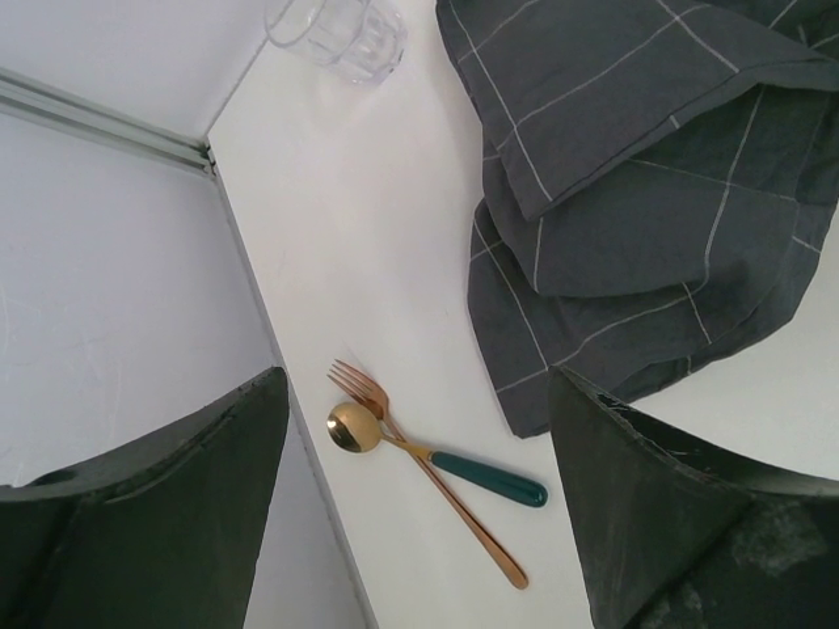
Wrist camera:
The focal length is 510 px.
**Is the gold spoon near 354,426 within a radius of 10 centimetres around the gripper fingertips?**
No.

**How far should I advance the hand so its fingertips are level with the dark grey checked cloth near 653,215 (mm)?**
About 117 millimetres along the axis.

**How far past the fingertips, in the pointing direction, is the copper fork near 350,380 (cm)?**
15.0 centimetres along the approach axis.

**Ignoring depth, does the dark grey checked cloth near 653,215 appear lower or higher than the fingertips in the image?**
The dark grey checked cloth near 653,215 is higher in the image.

